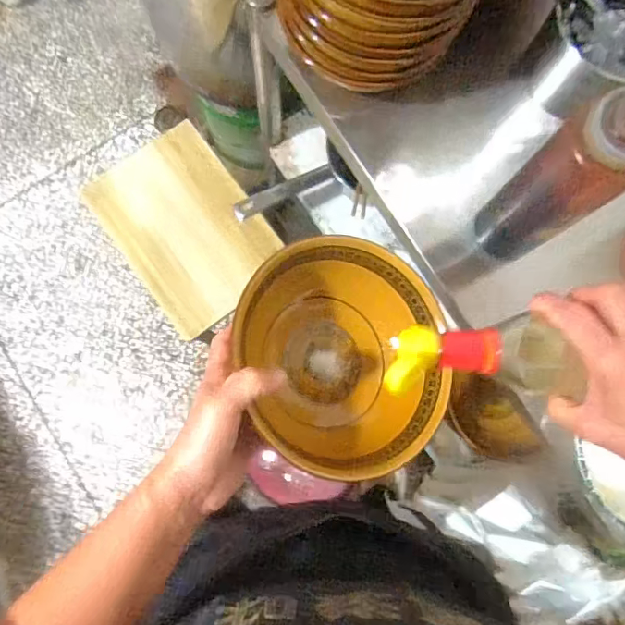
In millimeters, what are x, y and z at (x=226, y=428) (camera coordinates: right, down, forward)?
(-58, 78, 349)

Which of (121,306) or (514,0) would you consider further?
(121,306)

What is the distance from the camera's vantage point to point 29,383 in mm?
1334

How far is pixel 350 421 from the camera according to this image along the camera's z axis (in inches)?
17.16

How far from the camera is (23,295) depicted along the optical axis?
1.356 metres

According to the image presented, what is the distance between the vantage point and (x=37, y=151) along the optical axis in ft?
4.567

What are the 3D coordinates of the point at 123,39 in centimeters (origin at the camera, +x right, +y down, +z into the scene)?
(-52.5, -75.9, 143.8)

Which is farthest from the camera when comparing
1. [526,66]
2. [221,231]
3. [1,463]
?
[1,463]

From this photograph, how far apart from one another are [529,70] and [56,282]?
1211 mm

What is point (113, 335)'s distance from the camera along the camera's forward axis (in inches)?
52.95

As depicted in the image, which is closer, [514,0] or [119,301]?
[514,0]

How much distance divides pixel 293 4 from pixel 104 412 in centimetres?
111.8

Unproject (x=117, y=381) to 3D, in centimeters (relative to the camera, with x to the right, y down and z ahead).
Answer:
(-50.0, 17.7, 133.0)

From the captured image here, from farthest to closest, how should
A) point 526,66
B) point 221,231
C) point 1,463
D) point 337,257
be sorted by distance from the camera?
point 1,463
point 221,231
point 526,66
point 337,257

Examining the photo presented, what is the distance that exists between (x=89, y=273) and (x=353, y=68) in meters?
1.046

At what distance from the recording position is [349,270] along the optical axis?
44.4cm

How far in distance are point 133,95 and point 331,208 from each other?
821 mm

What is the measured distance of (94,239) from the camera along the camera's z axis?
53.65 inches

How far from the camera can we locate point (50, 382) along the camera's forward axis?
133.7cm

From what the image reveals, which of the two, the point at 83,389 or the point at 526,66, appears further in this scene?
the point at 83,389

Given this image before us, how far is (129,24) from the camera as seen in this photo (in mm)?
1449

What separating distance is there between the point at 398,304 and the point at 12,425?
123.9cm

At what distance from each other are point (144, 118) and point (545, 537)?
134.1cm
